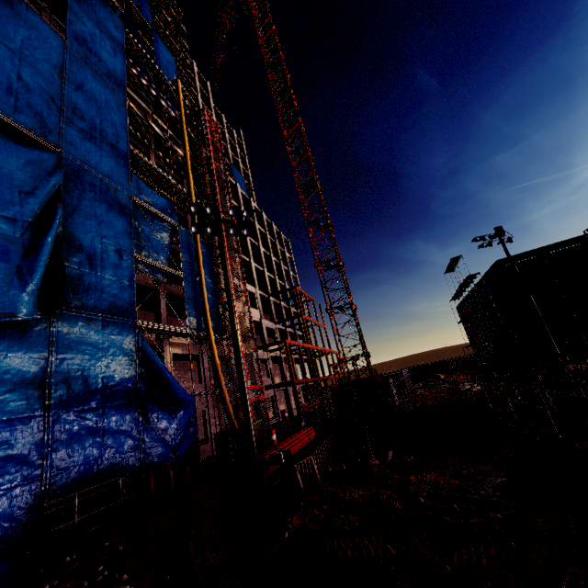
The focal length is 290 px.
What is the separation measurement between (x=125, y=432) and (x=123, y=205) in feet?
39.8

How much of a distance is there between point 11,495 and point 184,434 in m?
7.62

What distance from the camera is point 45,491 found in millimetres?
9742

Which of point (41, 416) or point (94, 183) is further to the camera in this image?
point (94, 183)

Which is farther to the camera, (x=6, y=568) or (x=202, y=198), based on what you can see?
(x=202, y=198)

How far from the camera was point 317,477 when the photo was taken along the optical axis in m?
9.11

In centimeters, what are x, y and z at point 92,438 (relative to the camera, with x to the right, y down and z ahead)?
(-795, 571, 1159)

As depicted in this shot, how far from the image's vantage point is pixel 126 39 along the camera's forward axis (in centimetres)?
2366

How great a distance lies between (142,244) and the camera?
59.7ft

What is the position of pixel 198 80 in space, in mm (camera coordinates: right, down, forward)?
(-17445, -39189, 53938)

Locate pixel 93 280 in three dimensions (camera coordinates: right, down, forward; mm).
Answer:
(-9351, -621, 13695)

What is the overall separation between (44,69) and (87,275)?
1084cm

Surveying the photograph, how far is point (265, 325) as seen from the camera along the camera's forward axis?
118 ft

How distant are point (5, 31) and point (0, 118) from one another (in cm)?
479

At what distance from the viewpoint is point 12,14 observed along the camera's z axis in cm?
1392

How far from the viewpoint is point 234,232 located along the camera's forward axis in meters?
13.6

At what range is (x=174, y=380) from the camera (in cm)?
1574

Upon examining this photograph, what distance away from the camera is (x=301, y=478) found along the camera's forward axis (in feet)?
34.8

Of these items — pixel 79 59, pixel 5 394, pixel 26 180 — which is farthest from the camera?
pixel 79 59

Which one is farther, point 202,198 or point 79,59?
point 202,198

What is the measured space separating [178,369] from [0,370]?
54.0 feet

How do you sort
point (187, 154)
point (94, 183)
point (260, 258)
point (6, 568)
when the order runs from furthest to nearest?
point (260, 258) → point (187, 154) → point (94, 183) → point (6, 568)

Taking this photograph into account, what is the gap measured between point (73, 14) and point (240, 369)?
23674 mm
